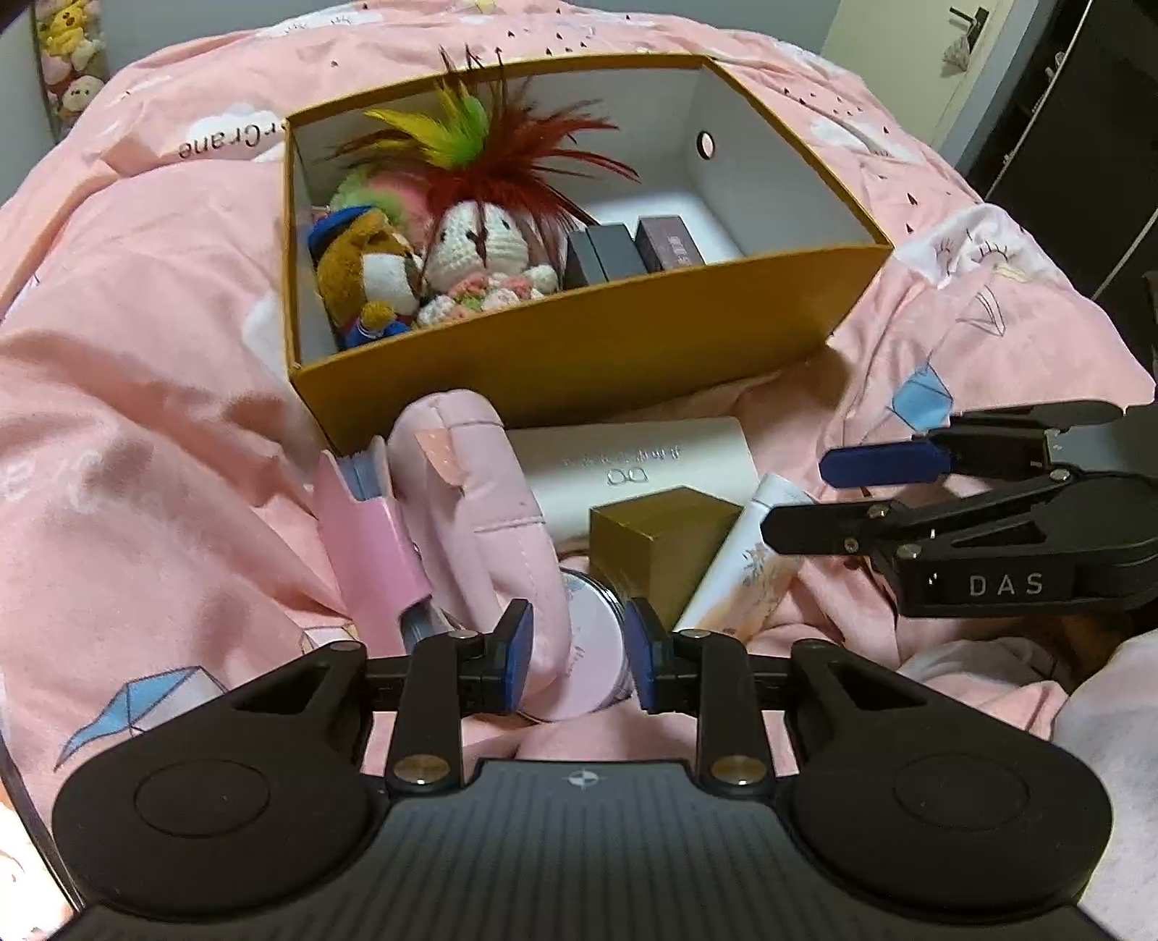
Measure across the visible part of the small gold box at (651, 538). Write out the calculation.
Physical span ≈ 5.6 cm
Edge pixels: (596, 506), (706, 570)
Span in the image = √((706 − 596)² + (570 − 506)²) = 127 px
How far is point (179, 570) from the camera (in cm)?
15.0
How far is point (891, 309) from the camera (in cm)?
31.6
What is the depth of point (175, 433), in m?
0.181
